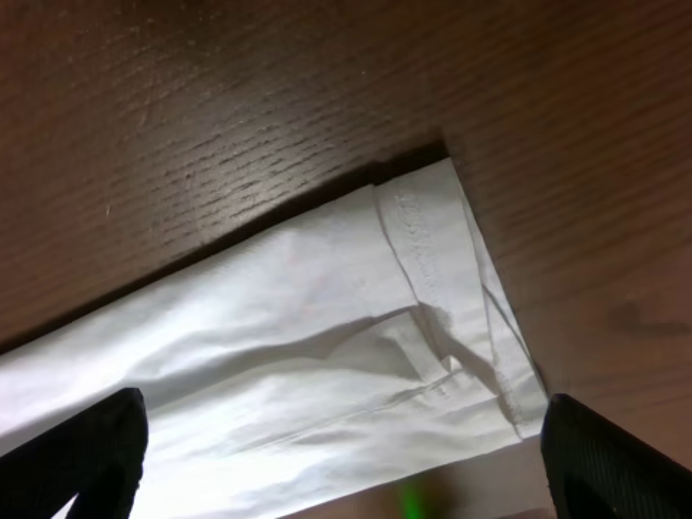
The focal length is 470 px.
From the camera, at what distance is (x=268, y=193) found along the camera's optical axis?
15.7cm

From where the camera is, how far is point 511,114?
147mm

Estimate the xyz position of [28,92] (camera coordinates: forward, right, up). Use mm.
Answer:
(132, -91, 48)

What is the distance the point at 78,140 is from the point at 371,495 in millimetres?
240

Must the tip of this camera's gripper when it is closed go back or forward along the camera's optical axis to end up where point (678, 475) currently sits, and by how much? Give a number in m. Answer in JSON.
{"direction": "back", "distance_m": 0.031}

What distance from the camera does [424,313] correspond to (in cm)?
19.3

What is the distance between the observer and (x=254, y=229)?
0.166m

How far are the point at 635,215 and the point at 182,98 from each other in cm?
16.3

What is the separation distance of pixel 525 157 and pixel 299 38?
8.3 cm

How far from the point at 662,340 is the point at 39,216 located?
0.858ft

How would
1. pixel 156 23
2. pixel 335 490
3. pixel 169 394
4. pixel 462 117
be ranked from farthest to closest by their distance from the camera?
pixel 335 490, pixel 169 394, pixel 462 117, pixel 156 23

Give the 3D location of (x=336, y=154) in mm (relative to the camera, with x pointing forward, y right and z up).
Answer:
(151, -3, 34)

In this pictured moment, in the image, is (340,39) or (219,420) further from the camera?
(219,420)

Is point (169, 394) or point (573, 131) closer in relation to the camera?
point (573, 131)

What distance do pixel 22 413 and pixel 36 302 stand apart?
0.234ft

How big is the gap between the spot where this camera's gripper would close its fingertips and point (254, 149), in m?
0.092

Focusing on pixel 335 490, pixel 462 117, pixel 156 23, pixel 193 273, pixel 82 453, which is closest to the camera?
pixel 82 453

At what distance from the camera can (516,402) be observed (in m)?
0.234

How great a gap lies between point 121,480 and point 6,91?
0.114 m

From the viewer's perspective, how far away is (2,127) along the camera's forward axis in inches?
5.40

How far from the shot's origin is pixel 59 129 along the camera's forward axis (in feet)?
0.455

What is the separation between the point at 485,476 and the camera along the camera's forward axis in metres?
0.273

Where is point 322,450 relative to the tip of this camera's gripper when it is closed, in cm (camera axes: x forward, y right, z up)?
(14.8, -1.2, -6.5)

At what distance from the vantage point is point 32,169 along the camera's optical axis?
0.145m

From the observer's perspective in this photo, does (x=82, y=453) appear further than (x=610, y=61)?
No

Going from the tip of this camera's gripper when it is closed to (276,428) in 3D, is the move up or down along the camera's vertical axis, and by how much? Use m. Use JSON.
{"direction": "down", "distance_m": 0.049}

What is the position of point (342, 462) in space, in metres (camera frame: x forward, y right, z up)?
(0.251, -0.002, -0.109)
